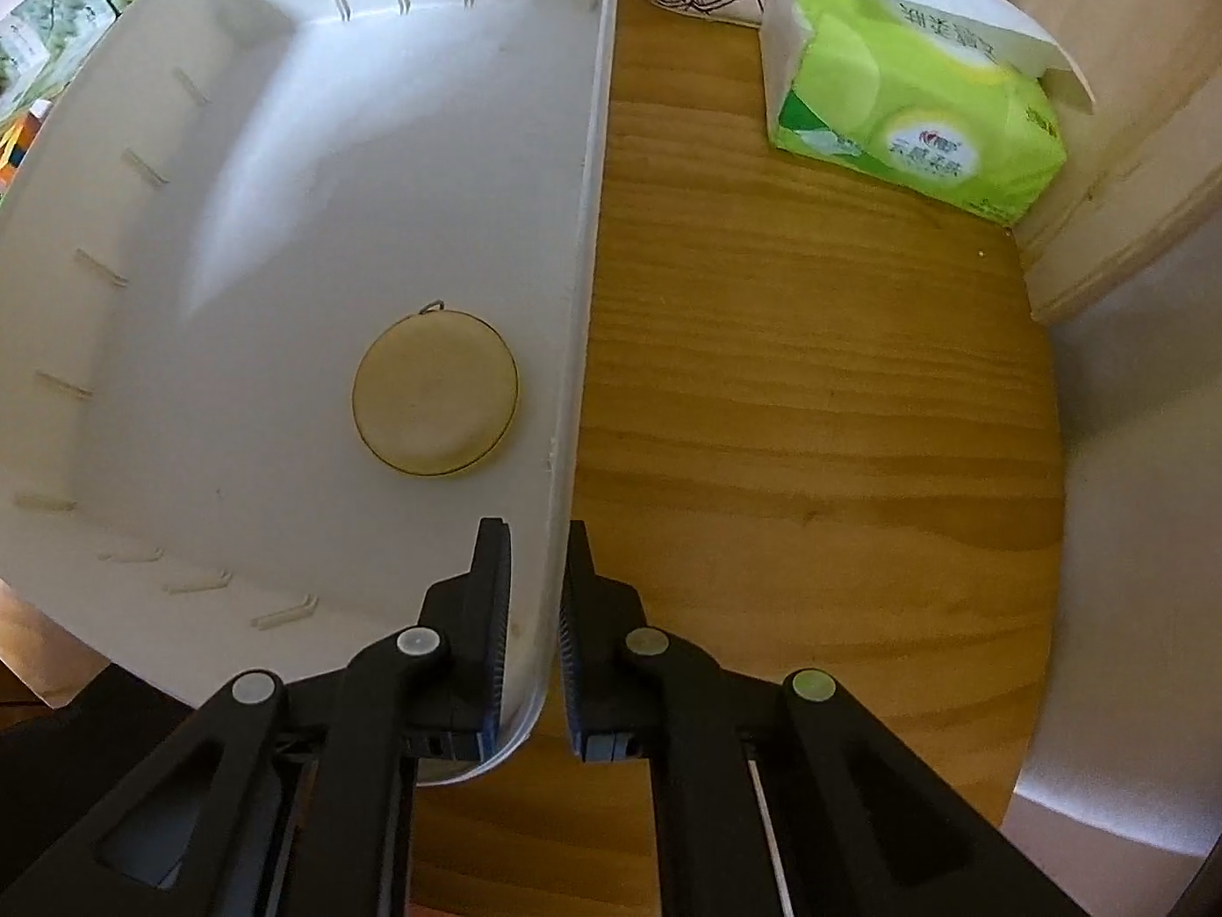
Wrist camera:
**Looking at the picture, what's the actual width of the round tan disc, in cm? Digits only.**
5.2

**The soft green tissue pack is how far from the camera, in cm? Digits only.**
12.8

